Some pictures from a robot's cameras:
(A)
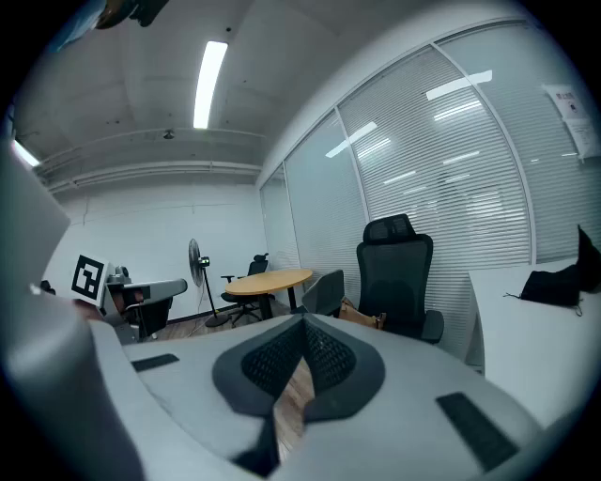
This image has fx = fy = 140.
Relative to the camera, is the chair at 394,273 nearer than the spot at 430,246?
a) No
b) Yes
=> a) No
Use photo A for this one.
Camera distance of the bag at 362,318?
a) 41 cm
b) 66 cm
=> b) 66 cm
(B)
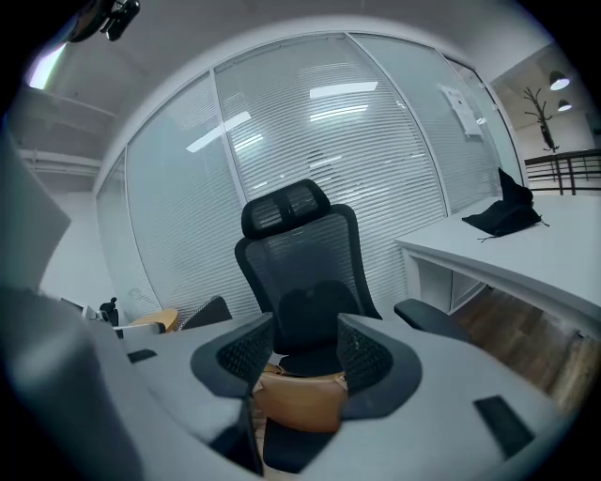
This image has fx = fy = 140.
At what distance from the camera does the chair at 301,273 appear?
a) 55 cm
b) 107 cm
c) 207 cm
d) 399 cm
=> a) 55 cm
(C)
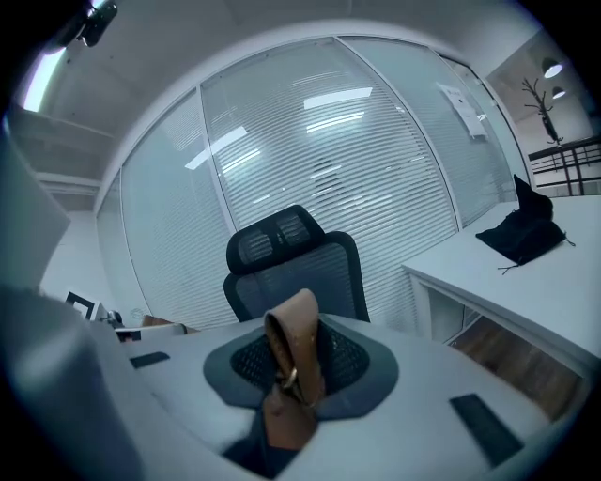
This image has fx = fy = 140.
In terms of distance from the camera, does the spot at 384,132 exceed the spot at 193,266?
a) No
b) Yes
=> a) No
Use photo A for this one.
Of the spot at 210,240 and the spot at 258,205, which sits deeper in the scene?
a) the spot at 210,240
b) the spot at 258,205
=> b) the spot at 258,205
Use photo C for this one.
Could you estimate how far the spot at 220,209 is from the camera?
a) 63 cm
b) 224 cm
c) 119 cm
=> a) 63 cm
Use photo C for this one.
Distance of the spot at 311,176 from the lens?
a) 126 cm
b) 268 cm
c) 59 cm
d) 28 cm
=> c) 59 cm
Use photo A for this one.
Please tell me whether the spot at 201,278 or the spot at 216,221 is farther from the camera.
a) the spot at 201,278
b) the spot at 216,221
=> b) the spot at 216,221
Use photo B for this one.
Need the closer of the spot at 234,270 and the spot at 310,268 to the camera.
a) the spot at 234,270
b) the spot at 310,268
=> b) the spot at 310,268
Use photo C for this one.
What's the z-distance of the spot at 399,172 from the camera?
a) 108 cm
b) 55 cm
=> b) 55 cm
